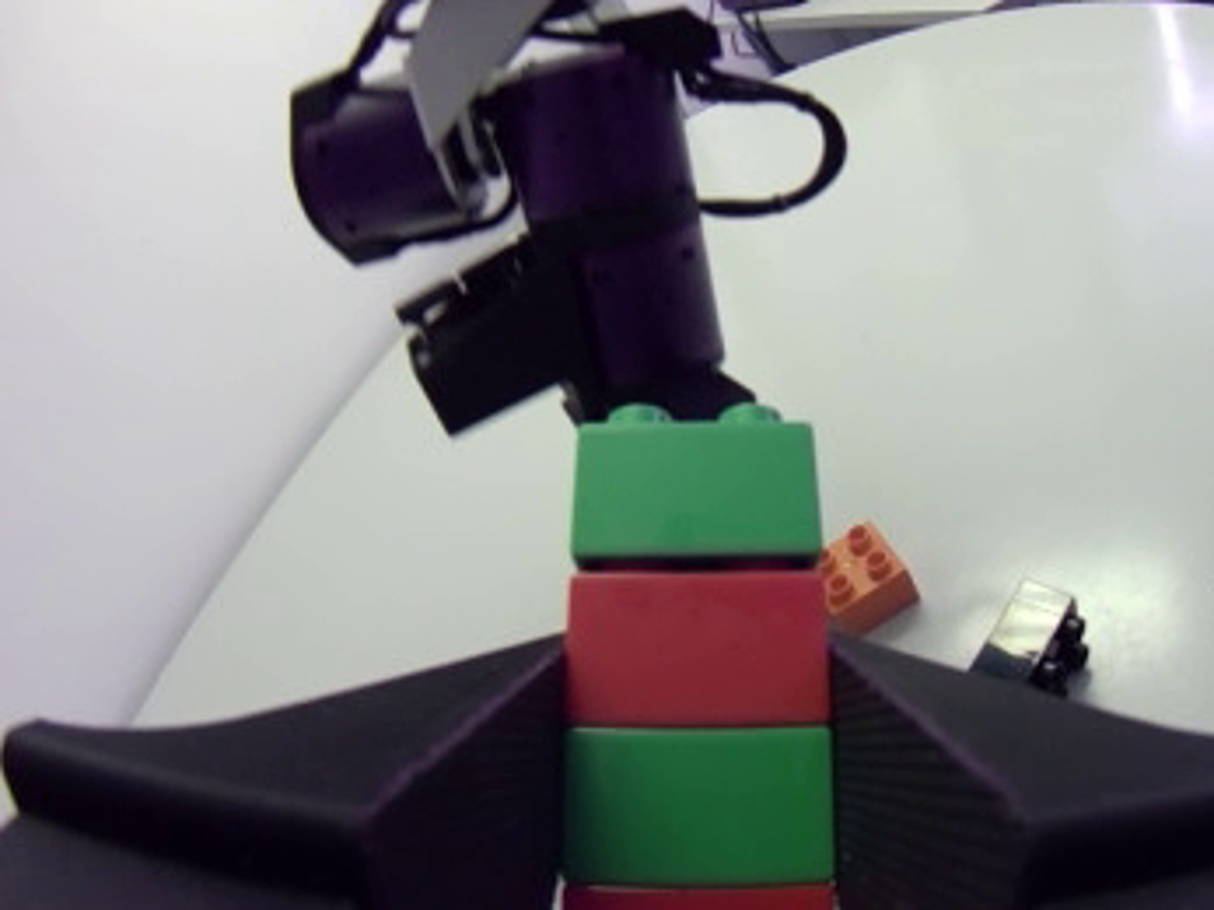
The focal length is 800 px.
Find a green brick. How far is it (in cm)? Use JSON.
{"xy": [694, 799], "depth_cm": 8.9}
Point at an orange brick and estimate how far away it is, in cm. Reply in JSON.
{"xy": [872, 582], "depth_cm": 27.3}
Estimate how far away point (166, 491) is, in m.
0.588
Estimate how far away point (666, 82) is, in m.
0.214
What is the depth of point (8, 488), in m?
0.457
